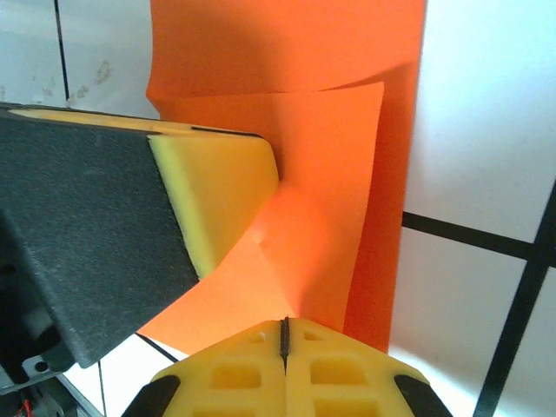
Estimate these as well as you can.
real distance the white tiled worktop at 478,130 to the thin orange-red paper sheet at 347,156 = 0.031m
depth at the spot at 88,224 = 0.069m
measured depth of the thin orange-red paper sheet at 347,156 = 0.091m
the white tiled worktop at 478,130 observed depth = 0.073m
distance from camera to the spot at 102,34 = 0.142m
